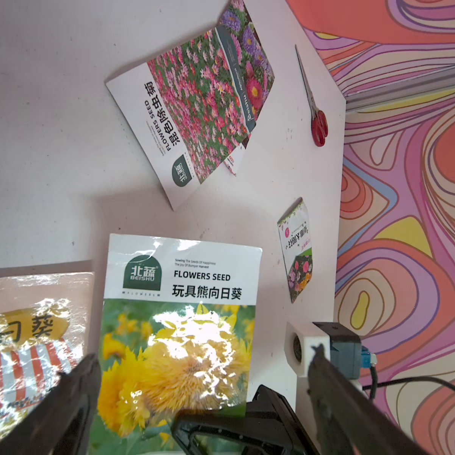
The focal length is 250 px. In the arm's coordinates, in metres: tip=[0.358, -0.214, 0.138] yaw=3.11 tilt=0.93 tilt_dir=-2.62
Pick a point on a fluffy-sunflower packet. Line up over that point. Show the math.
Fluffy-sunflower packet: at (178, 315)
Going straight down, the gripper lands at: (69, 297)
Offset right in the image ≈ 0.050 m
Offset up in the image ≈ -0.012 m
Image right, in the arm's axes = (cos(yaw), sin(yaw)) = (cos(3.11), sin(3.11)) = (-1.000, 0.032)
Image up, in the arm's axes = (-sin(yaw), cos(yaw)) = (-0.032, -1.000)
Move = offset right × image right + offset up × image up = 0.050 × (-1.000, 0.032) + (-0.012) × (-0.032, -1.000) = (-0.050, 0.014) m
Target = tip + move = (0.358, -0.214) + (-0.050, 0.014) = (0.308, -0.200) m
Distance to move = √((-0.050)² + 0.014²) = 0.052 m
Lined up already (within 0.02 m)? 0.052 ≥ 0.02, so no
